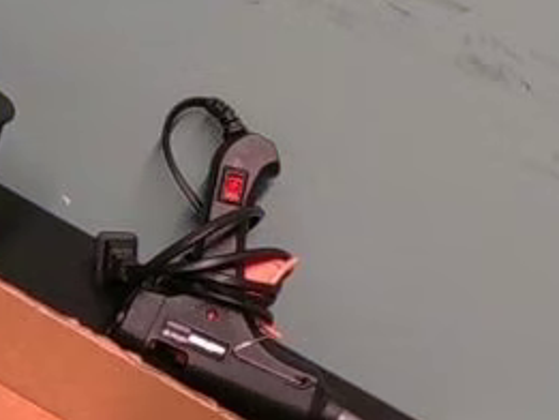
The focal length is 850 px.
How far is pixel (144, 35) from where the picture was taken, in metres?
Somewhere near 0.379 metres.
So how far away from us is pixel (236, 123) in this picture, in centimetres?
36.6 centimetres from the camera.
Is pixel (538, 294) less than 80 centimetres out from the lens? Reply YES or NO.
YES
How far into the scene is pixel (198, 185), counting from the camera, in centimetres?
Maybe 39.1 centimetres.
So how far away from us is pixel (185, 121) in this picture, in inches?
15.1 inches.
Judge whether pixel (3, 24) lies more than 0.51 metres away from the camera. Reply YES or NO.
NO
